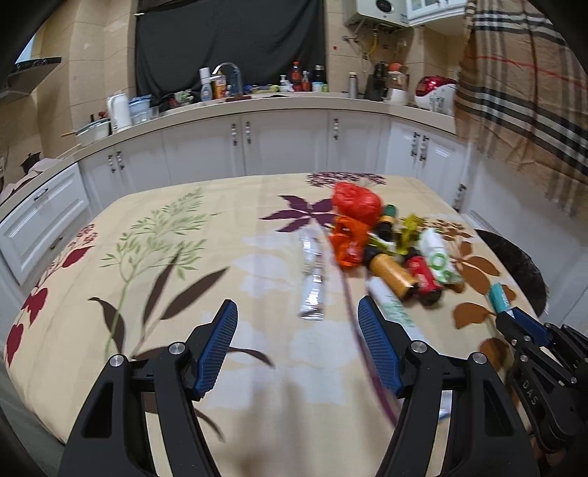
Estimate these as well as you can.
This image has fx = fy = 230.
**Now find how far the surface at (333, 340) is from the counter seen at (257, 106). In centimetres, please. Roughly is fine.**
109 centimetres

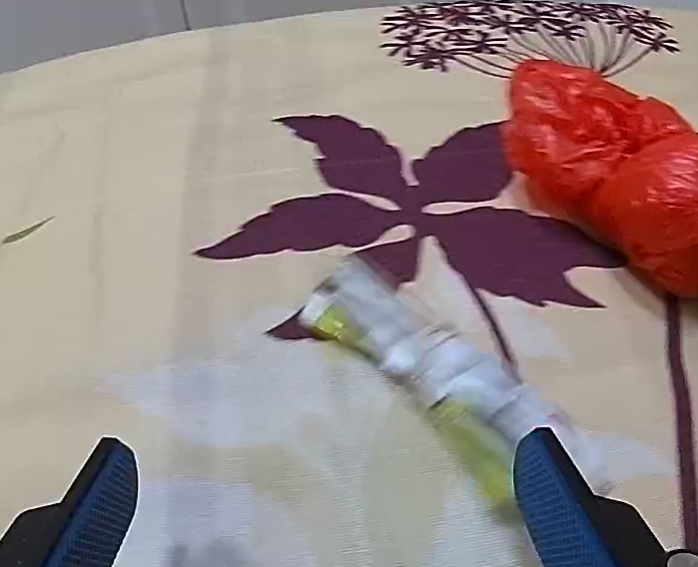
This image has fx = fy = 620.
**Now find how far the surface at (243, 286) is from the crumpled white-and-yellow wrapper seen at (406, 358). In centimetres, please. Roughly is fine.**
6 centimetres

